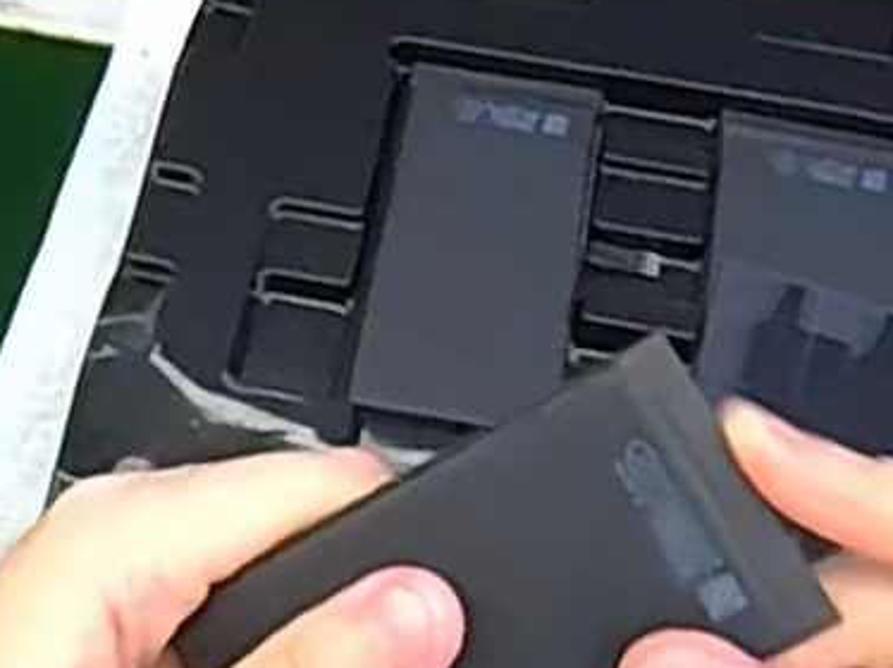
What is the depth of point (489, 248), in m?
0.341
